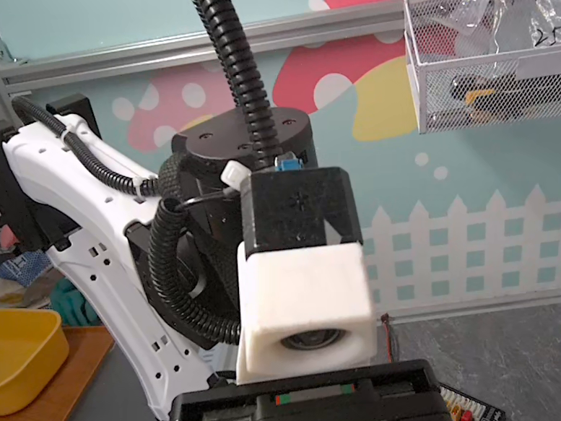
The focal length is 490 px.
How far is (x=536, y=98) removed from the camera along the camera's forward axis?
497 millimetres

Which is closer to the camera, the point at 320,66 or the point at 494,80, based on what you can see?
the point at 494,80

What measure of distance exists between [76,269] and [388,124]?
0.437m

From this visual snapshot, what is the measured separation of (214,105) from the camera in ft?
2.309

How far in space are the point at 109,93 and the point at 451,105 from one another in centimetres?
46.3

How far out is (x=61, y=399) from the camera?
753 millimetres

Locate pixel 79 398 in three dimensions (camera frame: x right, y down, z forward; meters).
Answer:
(-0.297, 0.266, 0.752)

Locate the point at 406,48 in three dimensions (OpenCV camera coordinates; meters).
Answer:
(0.167, -0.193, 0.627)

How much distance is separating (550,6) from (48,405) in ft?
2.749

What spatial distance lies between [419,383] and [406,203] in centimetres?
59.0

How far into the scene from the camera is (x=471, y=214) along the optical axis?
2.421 feet

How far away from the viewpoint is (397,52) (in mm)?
640

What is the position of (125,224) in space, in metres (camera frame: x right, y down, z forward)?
(-0.101, 0.010, 0.340)

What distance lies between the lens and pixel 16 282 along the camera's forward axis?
98.3cm

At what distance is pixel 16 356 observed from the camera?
85.5 centimetres

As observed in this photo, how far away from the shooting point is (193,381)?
0.484 metres

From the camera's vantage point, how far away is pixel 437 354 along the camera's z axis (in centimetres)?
66.8

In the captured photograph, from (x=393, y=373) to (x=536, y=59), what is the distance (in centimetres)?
41.6

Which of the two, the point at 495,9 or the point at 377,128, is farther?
the point at 377,128

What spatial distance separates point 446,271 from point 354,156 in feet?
0.829

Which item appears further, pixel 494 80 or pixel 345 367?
pixel 494 80

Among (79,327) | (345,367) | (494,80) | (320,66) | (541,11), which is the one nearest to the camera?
(345,367)

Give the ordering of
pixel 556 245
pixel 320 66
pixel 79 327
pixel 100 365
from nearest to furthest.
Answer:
pixel 320 66 → pixel 556 245 → pixel 100 365 → pixel 79 327
